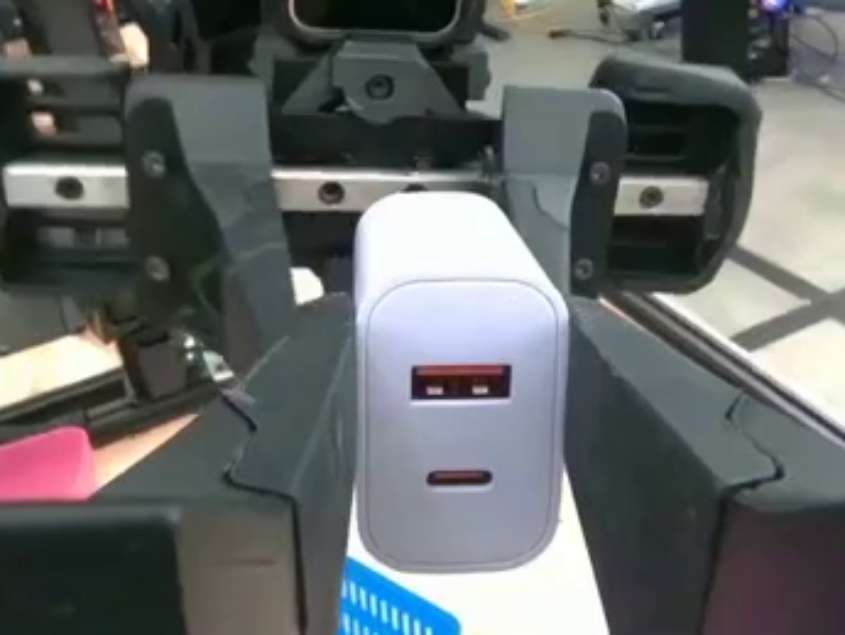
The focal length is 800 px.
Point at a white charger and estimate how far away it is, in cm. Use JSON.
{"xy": [461, 307], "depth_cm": 9.6}
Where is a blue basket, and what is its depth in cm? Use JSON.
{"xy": [375, 599], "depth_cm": 40.3}
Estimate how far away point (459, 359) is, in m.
0.096
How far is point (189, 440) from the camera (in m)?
0.067
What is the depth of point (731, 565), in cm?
6.5
